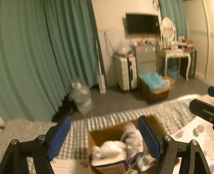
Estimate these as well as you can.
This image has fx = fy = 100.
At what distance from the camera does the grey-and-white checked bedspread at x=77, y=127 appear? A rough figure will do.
0.4 metres or so.
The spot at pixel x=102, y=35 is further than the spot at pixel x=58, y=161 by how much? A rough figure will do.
The spot at pixel x=102, y=35 is 1.5 metres farther back.
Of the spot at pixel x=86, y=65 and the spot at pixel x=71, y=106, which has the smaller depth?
The spot at pixel x=71, y=106 is closest.
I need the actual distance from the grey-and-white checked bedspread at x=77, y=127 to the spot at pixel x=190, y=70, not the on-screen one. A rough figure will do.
They're about 2.5 metres apart.
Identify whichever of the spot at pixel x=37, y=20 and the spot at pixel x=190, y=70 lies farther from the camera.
My answer is the spot at pixel x=190, y=70.
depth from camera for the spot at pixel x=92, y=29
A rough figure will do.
About 1.7 metres.
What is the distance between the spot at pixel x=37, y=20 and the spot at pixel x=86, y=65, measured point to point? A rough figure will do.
roughly 1.2 metres
